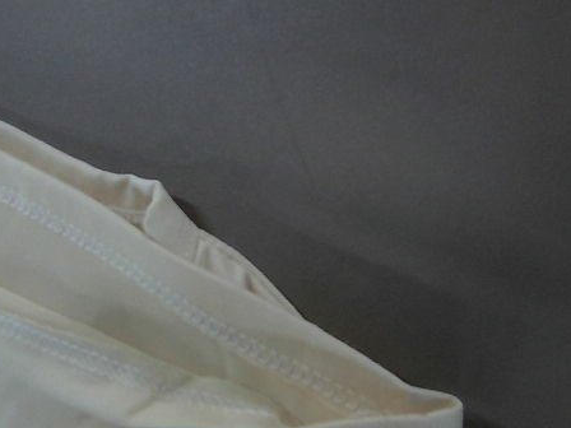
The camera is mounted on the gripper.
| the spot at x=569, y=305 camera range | 16.6 cm |
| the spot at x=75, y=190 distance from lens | 20.0 cm |
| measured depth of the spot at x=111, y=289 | 19.6 cm |
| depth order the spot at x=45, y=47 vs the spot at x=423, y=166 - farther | the spot at x=45, y=47 |
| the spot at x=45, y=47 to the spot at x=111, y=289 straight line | 9.2 cm |
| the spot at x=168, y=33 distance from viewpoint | 20.0 cm |
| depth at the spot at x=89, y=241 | 19.8 cm |
